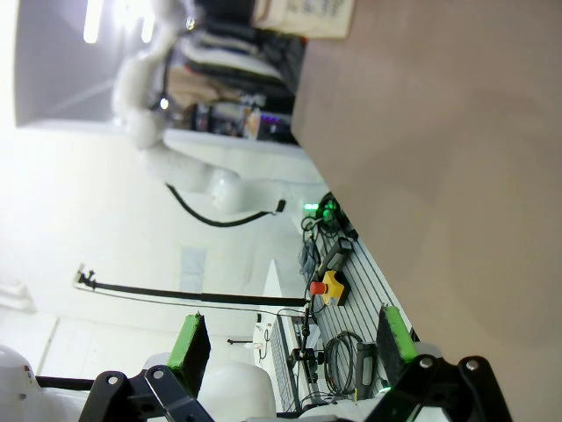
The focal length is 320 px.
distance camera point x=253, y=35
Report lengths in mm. 1723 mm
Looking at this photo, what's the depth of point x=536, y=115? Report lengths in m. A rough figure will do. 0.22 m
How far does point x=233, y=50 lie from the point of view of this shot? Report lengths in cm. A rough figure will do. 174 cm
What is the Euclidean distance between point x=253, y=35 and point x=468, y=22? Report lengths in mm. 1721 mm
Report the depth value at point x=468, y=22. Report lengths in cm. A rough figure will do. 29 cm
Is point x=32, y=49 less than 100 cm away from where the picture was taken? nope
